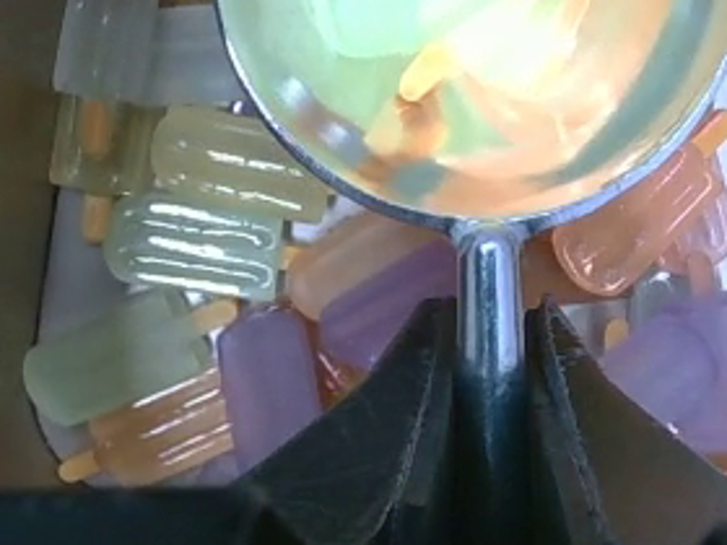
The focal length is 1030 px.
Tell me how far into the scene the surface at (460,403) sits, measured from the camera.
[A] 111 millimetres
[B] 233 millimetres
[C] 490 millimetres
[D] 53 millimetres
A
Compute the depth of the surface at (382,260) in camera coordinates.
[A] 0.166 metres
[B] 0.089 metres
A
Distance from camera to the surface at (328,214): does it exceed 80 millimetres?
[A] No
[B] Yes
B
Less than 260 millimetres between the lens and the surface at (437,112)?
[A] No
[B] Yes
B
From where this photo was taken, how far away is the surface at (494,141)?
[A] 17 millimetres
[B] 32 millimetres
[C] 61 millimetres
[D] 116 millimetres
D
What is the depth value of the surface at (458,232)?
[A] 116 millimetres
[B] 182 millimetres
A
